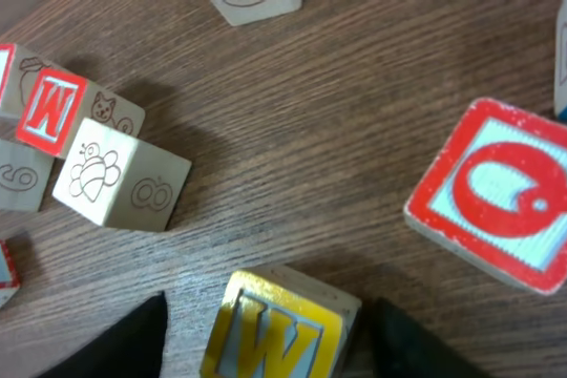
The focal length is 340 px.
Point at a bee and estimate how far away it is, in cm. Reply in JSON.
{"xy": [96, 174], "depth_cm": 11.2}
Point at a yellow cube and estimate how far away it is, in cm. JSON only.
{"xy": [287, 315], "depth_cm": 7.9}
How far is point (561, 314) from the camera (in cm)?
8.3
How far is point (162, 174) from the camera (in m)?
0.12
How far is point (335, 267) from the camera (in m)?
0.11
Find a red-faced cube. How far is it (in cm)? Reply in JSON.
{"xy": [508, 201], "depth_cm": 6.6}
